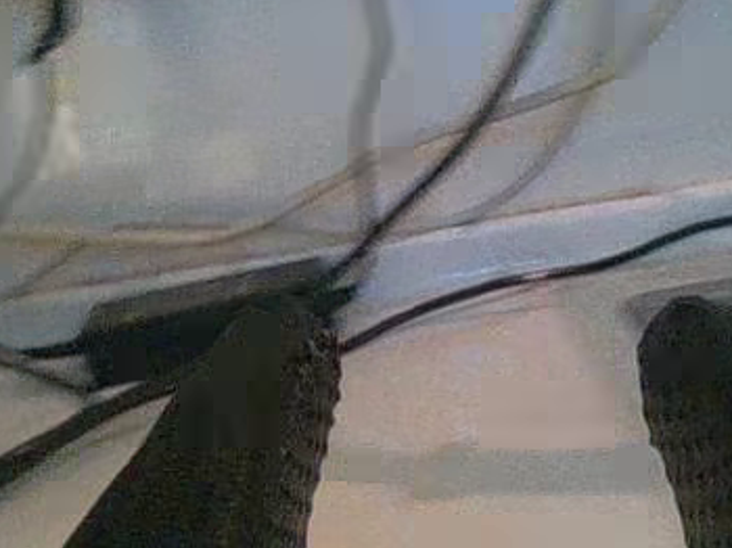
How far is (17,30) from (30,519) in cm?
25.8

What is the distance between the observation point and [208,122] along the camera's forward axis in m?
0.464

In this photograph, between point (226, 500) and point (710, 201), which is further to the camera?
point (710, 201)

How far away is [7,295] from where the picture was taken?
0.482 metres

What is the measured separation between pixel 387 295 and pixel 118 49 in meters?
0.194

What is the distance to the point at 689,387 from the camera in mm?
88

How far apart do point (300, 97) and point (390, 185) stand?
6.7 cm

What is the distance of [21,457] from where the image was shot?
349 mm

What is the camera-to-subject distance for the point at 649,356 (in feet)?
0.338

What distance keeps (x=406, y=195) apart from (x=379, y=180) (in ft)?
0.074

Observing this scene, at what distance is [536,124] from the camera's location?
460 millimetres

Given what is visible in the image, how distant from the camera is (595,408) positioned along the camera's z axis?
32.4cm

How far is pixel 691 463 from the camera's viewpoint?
0.087 m

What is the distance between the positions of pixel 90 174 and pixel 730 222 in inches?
14.08

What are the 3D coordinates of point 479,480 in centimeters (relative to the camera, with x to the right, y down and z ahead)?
(3.9, 7.1, 28.7)

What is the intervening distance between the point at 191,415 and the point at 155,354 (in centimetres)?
36.1

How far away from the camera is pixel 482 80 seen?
0.453 meters

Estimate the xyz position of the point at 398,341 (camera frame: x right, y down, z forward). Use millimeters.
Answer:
(17, 35, 422)

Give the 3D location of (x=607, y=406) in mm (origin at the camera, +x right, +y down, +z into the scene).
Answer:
(95, 53, 324)

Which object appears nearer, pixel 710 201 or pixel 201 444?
pixel 201 444

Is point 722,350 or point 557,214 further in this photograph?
point 557,214
